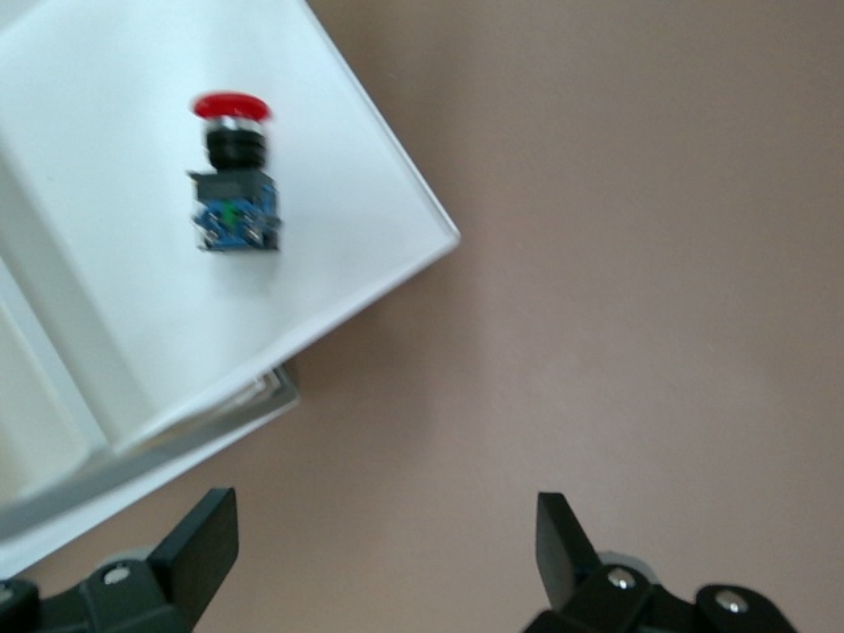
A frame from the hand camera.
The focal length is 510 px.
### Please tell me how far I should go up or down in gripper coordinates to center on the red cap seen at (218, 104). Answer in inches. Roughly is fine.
6 in up.

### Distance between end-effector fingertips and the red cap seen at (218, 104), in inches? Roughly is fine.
Approximately 8 in.

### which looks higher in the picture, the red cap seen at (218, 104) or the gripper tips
The red cap seen at (218, 104).

